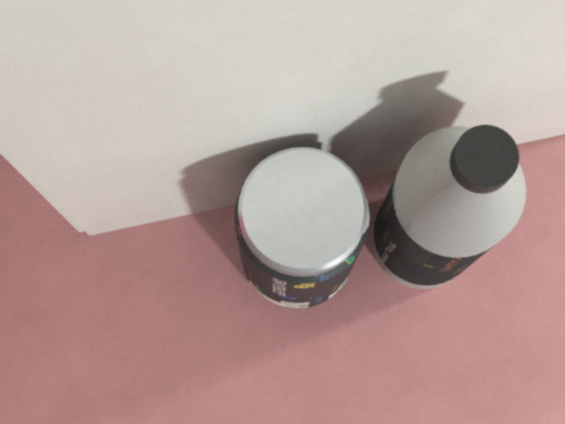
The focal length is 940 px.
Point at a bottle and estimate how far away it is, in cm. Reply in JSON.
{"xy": [448, 205], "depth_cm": 46.2}
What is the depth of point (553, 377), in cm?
60.4
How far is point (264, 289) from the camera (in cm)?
56.7
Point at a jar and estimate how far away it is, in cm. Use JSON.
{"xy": [300, 226], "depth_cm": 48.8}
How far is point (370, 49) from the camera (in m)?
0.408
